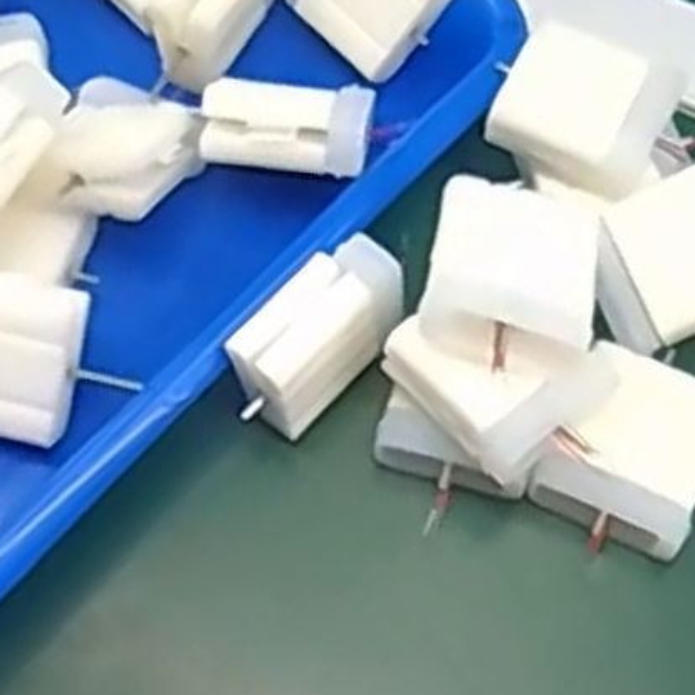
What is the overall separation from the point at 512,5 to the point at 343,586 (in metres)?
0.181

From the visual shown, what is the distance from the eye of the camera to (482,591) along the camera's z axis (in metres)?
0.359

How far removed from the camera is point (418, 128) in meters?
0.386

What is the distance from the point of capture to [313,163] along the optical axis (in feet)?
1.234

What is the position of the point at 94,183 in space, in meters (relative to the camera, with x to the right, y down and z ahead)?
(-0.069, -0.045, 0.368)

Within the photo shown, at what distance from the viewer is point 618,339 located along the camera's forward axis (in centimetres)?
37.0

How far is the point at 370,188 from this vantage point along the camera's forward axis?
0.377 meters

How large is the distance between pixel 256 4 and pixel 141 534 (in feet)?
0.546

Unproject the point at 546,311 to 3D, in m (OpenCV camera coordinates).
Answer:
(0.050, -0.009, 0.331)

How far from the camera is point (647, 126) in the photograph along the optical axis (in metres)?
0.377

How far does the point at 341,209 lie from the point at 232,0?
0.237 feet

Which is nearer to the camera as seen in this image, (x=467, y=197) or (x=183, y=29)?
(x=467, y=197)

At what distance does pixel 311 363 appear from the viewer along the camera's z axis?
34.7 cm

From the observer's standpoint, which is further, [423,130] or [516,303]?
[423,130]

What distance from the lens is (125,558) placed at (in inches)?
13.99

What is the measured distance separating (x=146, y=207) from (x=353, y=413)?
0.080 meters

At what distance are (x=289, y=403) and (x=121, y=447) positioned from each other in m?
0.044

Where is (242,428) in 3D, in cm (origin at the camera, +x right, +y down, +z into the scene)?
(-2.8, 2.2, 36.5)

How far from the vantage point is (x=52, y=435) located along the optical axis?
361 mm
